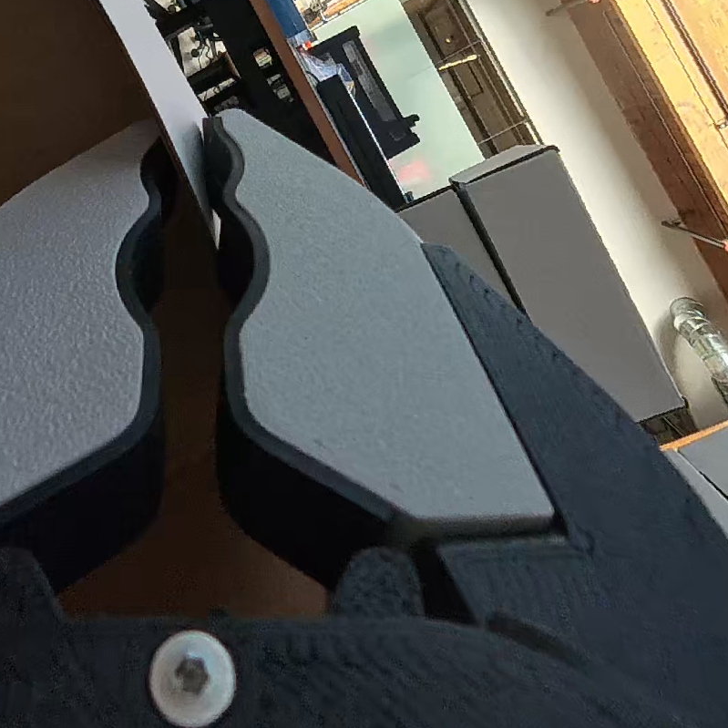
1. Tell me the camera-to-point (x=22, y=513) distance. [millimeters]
65 mm
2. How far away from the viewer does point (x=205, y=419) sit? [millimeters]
160 mm
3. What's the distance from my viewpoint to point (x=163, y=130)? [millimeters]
103 mm
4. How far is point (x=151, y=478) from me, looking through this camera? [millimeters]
79 mm
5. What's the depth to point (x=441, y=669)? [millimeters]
60 mm
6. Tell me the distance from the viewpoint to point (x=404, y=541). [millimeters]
71 mm
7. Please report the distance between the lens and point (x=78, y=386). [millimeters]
74 mm
